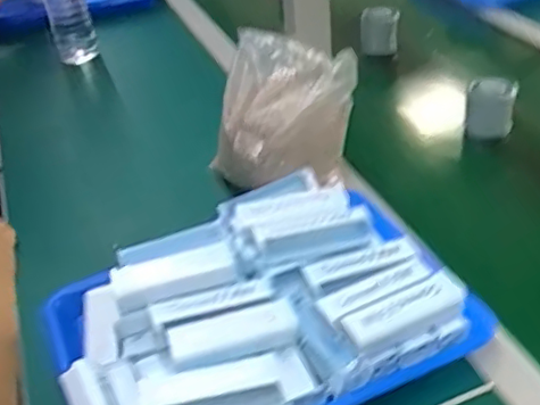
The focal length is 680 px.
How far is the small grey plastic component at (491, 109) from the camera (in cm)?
83.9
